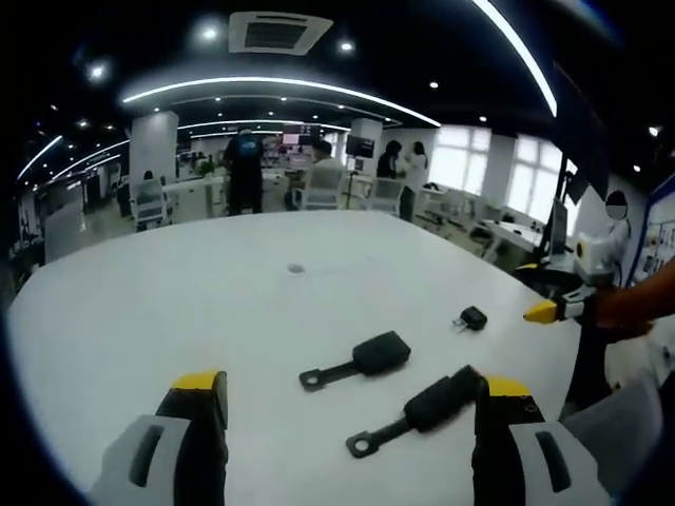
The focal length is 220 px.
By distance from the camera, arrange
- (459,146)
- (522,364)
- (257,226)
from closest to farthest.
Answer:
(522,364) < (257,226) < (459,146)

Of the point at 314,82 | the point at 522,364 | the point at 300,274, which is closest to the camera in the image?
the point at 522,364

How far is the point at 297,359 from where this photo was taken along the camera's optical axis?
11.32 inches

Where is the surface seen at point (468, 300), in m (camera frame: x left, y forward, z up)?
(-0.289, 0.473, -0.072)

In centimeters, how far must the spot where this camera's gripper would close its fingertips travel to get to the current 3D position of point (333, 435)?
14.6

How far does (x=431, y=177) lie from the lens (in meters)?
4.438

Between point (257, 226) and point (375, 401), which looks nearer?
point (375, 401)

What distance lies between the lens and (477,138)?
3.319 metres

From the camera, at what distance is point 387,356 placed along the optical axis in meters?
0.285

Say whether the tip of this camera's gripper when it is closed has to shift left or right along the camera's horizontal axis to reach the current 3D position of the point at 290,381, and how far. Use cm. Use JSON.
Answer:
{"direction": "left", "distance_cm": 7.5}

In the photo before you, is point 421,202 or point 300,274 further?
point 421,202

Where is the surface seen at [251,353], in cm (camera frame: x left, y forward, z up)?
(13.6, 28.2, -11.8)

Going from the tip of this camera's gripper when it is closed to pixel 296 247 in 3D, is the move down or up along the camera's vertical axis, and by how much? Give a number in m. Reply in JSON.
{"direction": "up", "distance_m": 0.125}

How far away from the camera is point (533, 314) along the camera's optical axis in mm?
234

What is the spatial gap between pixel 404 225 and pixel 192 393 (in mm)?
1026

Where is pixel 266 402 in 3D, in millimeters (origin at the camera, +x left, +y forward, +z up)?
(96, 220, -156)

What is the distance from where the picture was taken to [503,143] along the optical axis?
114.01 inches

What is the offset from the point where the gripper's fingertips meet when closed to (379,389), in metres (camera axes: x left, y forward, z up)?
(-0.038, 0.143, -0.095)

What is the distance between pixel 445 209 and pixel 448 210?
69 mm

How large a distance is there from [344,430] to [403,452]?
7.2 centimetres

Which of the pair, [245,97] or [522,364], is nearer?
[522,364]

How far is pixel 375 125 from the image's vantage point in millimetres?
4883

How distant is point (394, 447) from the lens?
0.606 feet

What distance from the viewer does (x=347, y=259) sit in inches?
23.47

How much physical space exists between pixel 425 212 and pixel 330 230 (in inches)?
141.14

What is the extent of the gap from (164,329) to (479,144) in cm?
494.1

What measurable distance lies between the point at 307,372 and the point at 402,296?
0.892ft
